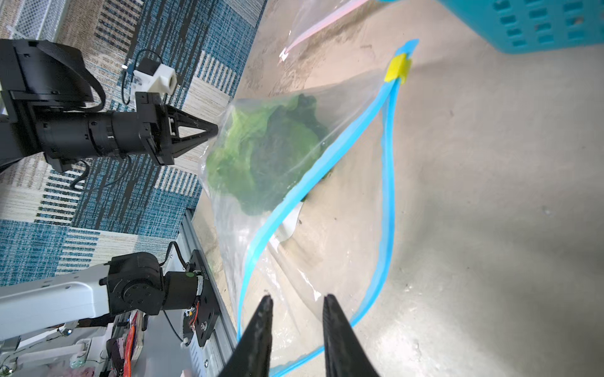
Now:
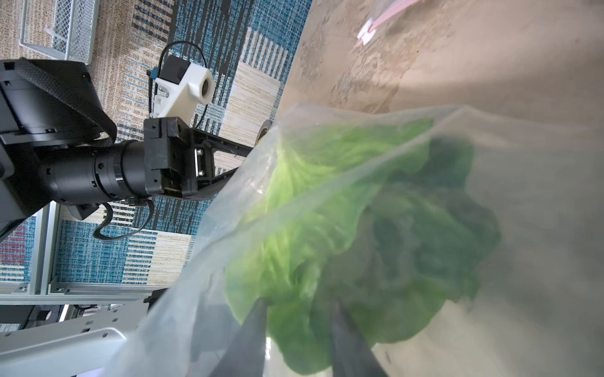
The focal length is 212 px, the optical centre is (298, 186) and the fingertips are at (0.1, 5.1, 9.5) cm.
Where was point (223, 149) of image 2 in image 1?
[187, 123]
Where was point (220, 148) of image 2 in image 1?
[184, 122]
